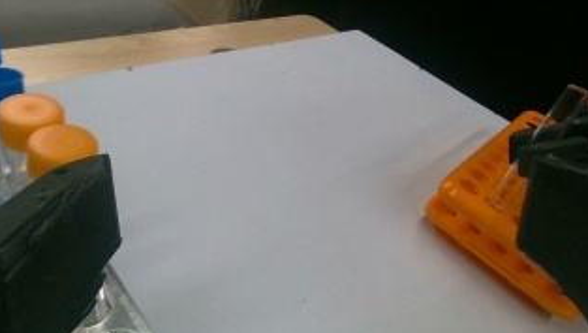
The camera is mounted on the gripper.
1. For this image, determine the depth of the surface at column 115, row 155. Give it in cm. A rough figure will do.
31 centimeters.
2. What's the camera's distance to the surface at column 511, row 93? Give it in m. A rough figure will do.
1.09 meters.
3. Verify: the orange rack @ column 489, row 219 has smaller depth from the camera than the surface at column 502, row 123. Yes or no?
Yes.
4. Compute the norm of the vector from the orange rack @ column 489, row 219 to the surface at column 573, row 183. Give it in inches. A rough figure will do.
9 inches.
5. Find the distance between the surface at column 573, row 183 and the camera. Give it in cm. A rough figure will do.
8 centimeters.
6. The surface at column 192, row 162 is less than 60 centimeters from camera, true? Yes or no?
Yes.
